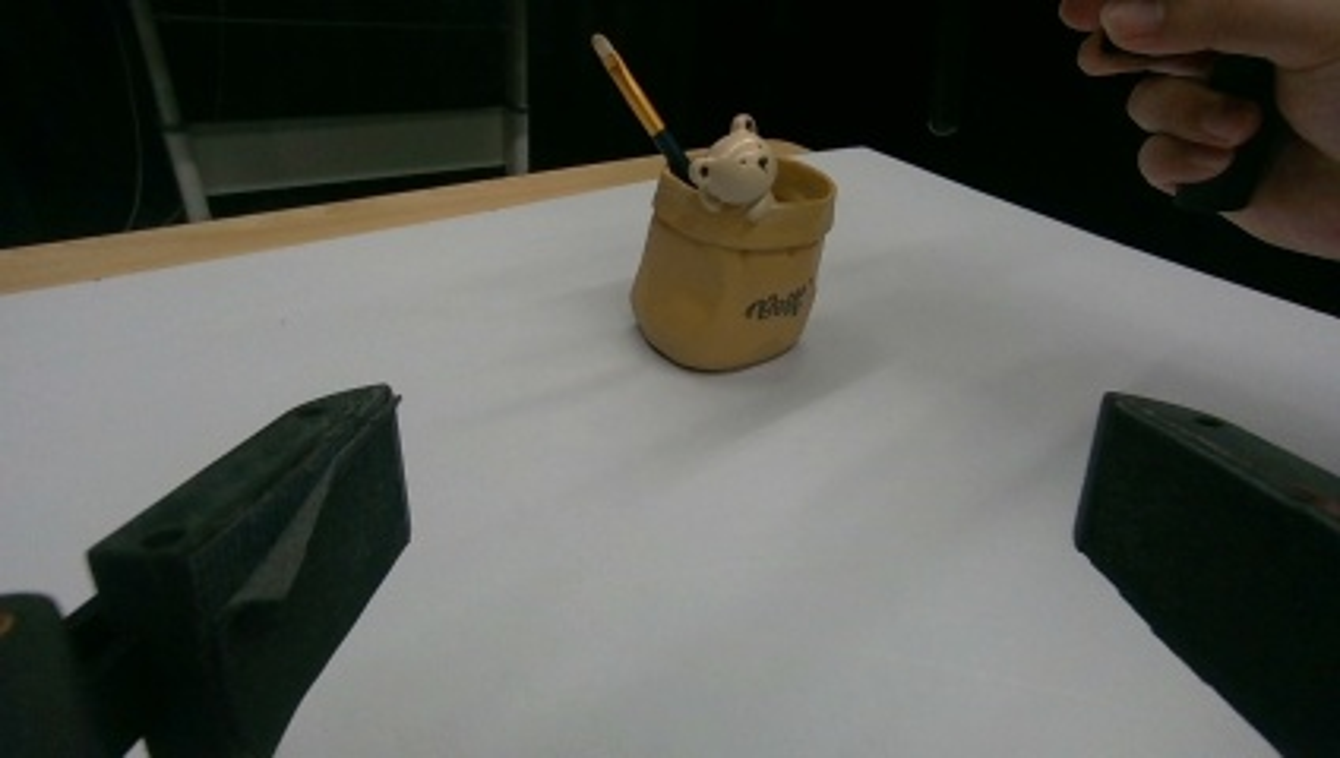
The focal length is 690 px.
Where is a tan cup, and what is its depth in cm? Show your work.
Pixel: (728, 273)
Edge pixels: (646, 241), (812, 280)
Size in pixels = sqrt((812 - 646)^2 + (280 - 241)^2) = 171 px
Real size ≈ 7.4 cm
Distance from the camera = focal length * real size / size in pixels = 690 * 7.4 / 171 = 29.9 cm
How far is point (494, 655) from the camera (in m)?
0.185
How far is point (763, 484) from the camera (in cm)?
25.3
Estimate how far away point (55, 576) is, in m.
0.188
